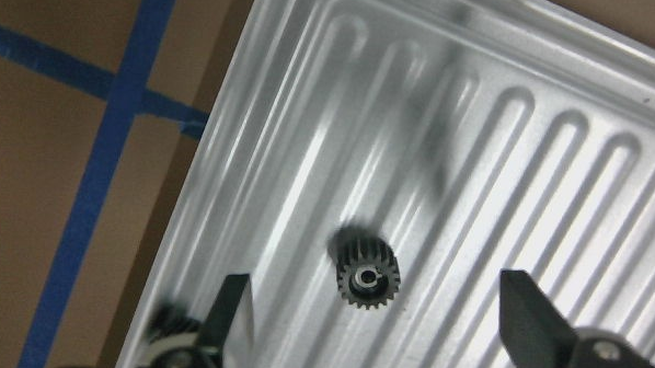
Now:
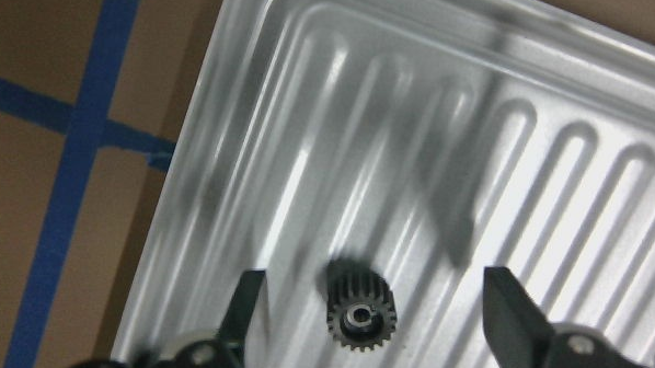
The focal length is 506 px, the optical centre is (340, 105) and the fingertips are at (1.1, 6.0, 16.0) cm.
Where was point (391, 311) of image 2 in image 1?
[396, 273]
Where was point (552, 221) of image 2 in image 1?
[544, 200]
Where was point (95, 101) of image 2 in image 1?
[136, 71]
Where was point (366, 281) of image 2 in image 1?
[374, 246]
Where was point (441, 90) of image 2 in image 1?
[450, 76]
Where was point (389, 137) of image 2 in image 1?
[401, 116]
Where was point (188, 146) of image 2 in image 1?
[219, 117]
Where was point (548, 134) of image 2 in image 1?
[544, 120]
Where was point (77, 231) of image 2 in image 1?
[111, 192]
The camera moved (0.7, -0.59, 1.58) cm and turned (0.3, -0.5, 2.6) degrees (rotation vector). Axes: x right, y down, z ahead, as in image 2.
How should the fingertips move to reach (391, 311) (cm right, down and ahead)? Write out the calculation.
In image 1: (396, 273)
Lens distortion: small
Without the rotation = (396, 273) rotated by (-0.3, 0.5, -2.6) degrees = (408, 273)
Shift in y = 273 - 311 = -38 px
Pixels from centre = 273 - 105 = 168 px
Depth = (focal length × move down - pixels from centre × move ahead) / shift = (506 × (-0.59) - 168 × 1.58) / (-38) = (-298.54 - 265.44) / (-38) = -563.98 / (-38) = 14.8 cm
Right of the camera = (x - centre x) × depth / focal length = (391 - 340) × 14.8 / 506 = 1.5 cm
Down from the camera = (y - centre y) × depth / focal length = (311 - 105) × 14.8 / 506 = 6.0 cm
From the fingertips = (right, down, depth) - fingertips = (1.5, 6.0, 14.8) - (1.1, 6.0, 16.0) = (0.4, 0.0, -1.2) cm
Is that point where the fingertips would close? yes
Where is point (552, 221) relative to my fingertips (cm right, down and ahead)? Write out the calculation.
In image 1: (544, 200)
Lens distortion: small
Without the rotation = (544, 200) rotated by (-0.3, 0.5, -2.6) degrees = (554, 194)
Shift in y = 194 - 221 = -27 px
Pixels from centre = 194 - 105 = 89 px
Depth = (focal length × move down - pixels from centre × move ahead) / shift = (506 × (-0.59) - 89 × 1.58) / (-27) = (-298.54 - 140.62) / (-27) = -439.16 / (-27) = 16.3 cm
Right of the camera = (x - centre x) × depth / focal length = (552 - 340) × 16.3 / 506 = 6.8 cm
Down from the camera = (y - centre y) × depth / focal length = (221 - 105) × 16.3 / 506 = 3.7 cm
From the fingertips = (right, down, depth) - fingertips = (6.8, 3.7, 16.3) - (1.1, 6.0, 16.0) = (5.7, -2.3, 0.3) cm
Is that point where the fingertips would close? no
